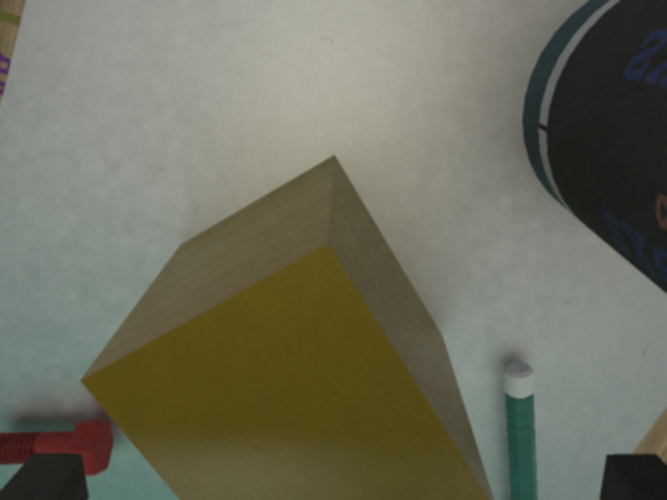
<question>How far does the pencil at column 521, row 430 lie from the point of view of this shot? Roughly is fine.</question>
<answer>0.19 m</answer>
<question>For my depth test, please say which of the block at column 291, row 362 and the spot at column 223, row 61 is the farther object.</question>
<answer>the spot at column 223, row 61</answer>
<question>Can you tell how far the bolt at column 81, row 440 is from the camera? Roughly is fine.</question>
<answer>0.18 m</answer>
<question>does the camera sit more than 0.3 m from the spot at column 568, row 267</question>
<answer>no</answer>
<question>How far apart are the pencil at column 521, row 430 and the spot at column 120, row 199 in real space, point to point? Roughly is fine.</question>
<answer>0.14 m</answer>
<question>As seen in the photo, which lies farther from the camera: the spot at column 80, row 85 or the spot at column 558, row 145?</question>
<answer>the spot at column 80, row 85</answer>
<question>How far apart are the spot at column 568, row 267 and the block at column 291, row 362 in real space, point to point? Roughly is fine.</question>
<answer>0.10 m</answer>
